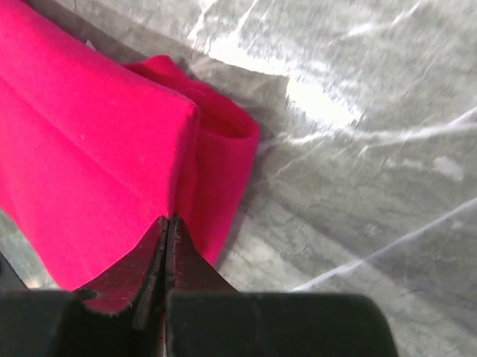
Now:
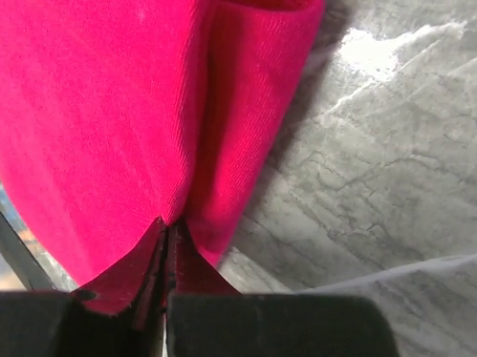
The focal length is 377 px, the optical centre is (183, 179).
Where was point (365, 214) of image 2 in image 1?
[300, 240]
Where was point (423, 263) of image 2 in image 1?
[336, 270]
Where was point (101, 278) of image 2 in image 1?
on the gripper
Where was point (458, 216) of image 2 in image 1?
[348, 237]
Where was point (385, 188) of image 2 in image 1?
[309, 222]
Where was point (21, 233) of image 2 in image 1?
[28, 281]
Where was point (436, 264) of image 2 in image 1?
[342, 269]
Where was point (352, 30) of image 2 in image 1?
[281, 131]
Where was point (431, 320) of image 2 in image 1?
hidden
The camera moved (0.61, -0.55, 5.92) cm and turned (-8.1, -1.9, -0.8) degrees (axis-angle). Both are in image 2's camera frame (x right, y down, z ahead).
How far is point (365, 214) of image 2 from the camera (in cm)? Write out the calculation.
Match in image 1: (300, 240)
Lens distortion: small
With the camera's turn undone = (300, 240) rotated by (8.1, 1.9, 0.8) degrees = (312, 188)
Shift in x = 312 - 365 = -53 px
Pixels from centre = 312 - 183 = 129 px
Depth = (focal length · move right - pixels from centre · move ahead) / shift = (377 · 0.61 - 129 · 5.92) / (-53) = (229.97 - 763.68) / (-53) = -533.71 / (-53) = 10.1 cm
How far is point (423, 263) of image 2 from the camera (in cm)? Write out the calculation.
Match in image 1: (336, 270)
Lens distortion: small
With the camera's turn undone = (336, 270) rotated by (8.1, 1.9, 0.8) degrees = (346, 218)
Shift in x = 346 - 423 = -77 px
Pixels from centre = 346 - 183 = 163 px
Depth = (focal length · move right - pixels from centre · move ahead) / shift = (377 · 0.61 - 163 · 5.92) / (-77) = (229.97 - 964.96) / (-77) = -734.99 / (-77) = 9.5 cm
